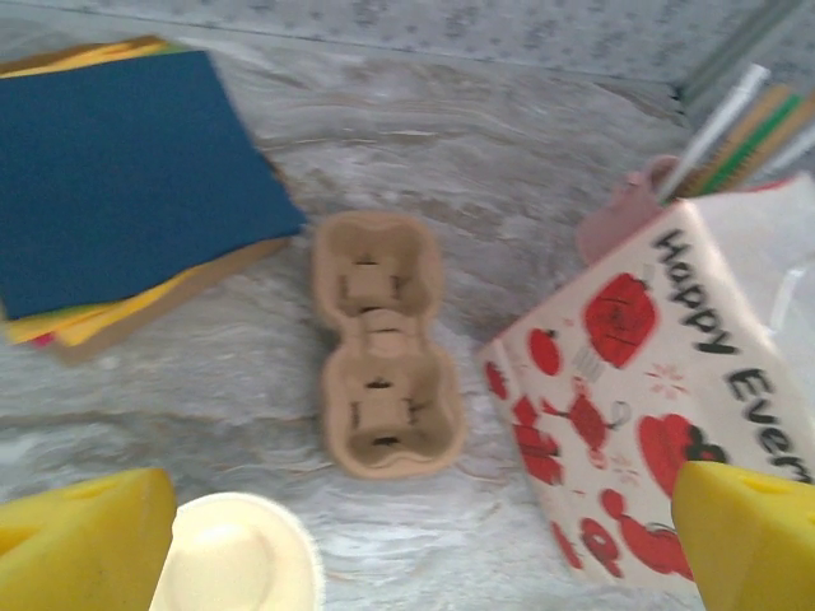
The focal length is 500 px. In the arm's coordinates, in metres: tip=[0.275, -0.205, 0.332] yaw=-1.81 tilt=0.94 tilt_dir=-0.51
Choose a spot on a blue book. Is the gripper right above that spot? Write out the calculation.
Blue book: pixel (134, 175)
Spot straight below the gripper: (299, 525)
Offset right in the image ≈ -0.136 m
Offset up in the image ≈ 0.238 m
Image right, in the arm's axes = (cos(yaw), sin(yaw)) = (cos(-1.81), sin(-1.81)) = (-0.237, -0.972)
Image up, in the arm's axes = (-sin(yaw), cos(yaw)) = (0.972, -0.237)
Move = offset right · image right + offset up · image up = -0.136 · (-0.237, -0.972) + 0.238 · (0.972, -0.237) = (0.264, 0.076) m
Target = tip + move = (0.275, -0.205) + (0.264, 0.076) = (0.539, -0.129) m
Length of the move = √(0.264² + 0.076²) = 0.275 m
Lined up (within 0.02 m)? 0.275 ≥ 0.02, so no
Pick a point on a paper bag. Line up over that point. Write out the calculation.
Paper bag: pixel (646, 369)
Spot straight below the gripper: (299, 525)
Offset right in the image ≈ 0.179 m
Offset up in the image ≈ 0.082 m
Image right, in the arm's axes = (cos(yaw), sin(yaw)) = (cos(-1.81), sin(-1.81)) = (-0.237, -0.972)
Image up, in the arm's axes = (-sin(yaw), cos(yaw)) = (0.972, -0.237)
Move = offset right · image right + offset up · image up = 0.179 · (-0.237, -0.972) + 0.082 · (0.972, -0.237) = (0.037, -0.193) m
Target = tip + move = (0.275, -0.205) + (0.037, -0.193) = (0.312, -0.398) m
Length of the move = √(0.037² + (-0.193)²) = 0.197 m
Lined up already (within 0.02 m)? 0.197 ≥ 0.02, so no
